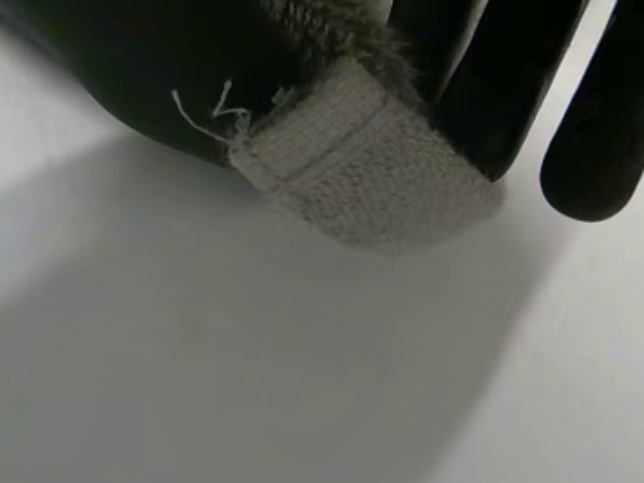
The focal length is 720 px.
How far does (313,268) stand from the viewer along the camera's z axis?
14.3cm

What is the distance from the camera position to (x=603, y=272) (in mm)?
178

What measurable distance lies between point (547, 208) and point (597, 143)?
3.06 inches

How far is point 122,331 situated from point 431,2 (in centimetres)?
8.1

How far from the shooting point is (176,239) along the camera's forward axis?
134mm

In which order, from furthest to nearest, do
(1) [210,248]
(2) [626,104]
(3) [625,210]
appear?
(3) [625,210], (1) [210,248], (2) [626,104]

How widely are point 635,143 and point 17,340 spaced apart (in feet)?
0.33

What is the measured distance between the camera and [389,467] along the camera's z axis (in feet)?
0.40

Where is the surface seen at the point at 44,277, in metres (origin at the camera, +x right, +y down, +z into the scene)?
(-0.045, 0.006, 0.120)

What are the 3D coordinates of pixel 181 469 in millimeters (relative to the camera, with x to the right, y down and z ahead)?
(-21, 34, 110)

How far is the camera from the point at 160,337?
0.12 m

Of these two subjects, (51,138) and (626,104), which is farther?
(51,138)

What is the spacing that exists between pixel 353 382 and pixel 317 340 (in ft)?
0.03

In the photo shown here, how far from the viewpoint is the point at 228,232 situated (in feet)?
0.46

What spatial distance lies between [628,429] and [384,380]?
0.189ft

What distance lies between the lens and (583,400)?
0.488 feet

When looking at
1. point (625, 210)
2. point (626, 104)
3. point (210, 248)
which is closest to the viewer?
point (626, 104)

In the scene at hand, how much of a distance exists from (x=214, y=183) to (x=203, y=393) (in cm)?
4.5

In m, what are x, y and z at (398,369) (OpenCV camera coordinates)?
(0.015, 0.024, 0.136)

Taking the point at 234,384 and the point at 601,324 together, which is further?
the point at 601,324

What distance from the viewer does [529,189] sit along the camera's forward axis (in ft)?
0.61

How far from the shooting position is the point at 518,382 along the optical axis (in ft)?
0.48

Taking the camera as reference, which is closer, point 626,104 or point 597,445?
point 626,104
